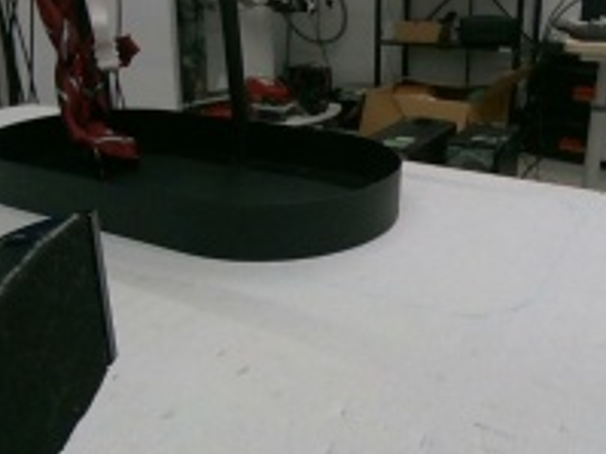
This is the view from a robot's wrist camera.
the surface at column 123, row 175 → the surface at column 540, row 126 length	265 cm.
nearer of the surface at column 586, row 50 and the surface at column 184, row 56	The surface at column 586, row 50.
spatial distance the surface at column 595, row 120 to the surface at column 570, row 342	169 cm.
the surface at column 123, row 175-the surface at column 522, row 123 closer to camera	The surface at column 123, row 175.
camera-to-surface at column 570, row 342 distance	25 cm.
the surface at column 522, row 123 to the surface at column 184, row 56 straight line	148 cm.
the surface at column 540, row 126 depth	281 cm.
estimated depth of the surface at column 595, row 120	175 cm.
